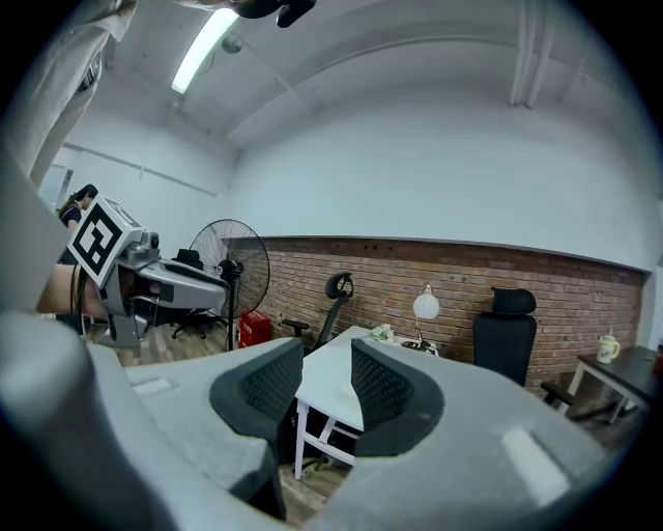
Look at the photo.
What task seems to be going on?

Someone seems to be using a hand-held gripper near a white desk, but the gripper is empty and the exact task isn't clear.

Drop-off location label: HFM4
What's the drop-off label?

HFM4

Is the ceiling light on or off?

The ceiling light is on.

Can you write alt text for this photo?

A fisheye view past dark gripper fingers shows a room with a white desk, office chairs, a large fan and a low brick wall.

How much greater is the camera distance to point [333, 210] than to point [449, 230]? Answer in m.

around 0.423 meters

